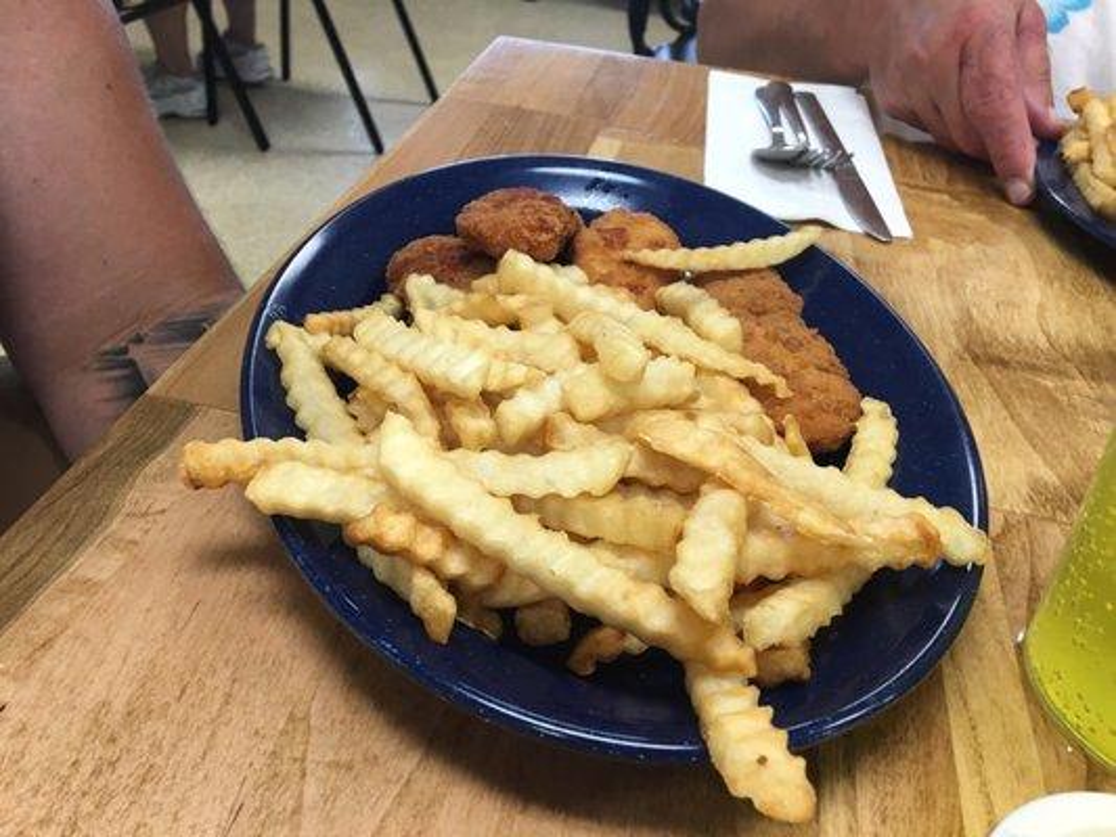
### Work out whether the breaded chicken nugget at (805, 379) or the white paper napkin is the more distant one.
the white paper napkin

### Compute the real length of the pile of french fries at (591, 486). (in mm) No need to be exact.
approximately 240 millimetres

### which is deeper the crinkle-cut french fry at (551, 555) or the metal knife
the metal knife

